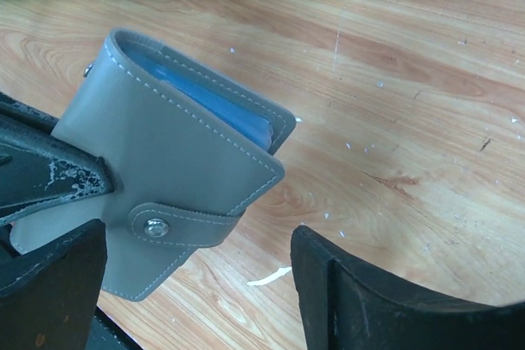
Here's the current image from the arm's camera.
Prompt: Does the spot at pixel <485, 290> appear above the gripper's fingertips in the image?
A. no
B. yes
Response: A. no

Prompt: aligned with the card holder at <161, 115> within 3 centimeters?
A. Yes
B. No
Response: B. No

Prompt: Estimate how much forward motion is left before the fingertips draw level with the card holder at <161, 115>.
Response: 0.013 meters

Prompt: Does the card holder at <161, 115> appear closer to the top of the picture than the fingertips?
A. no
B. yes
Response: B. yes

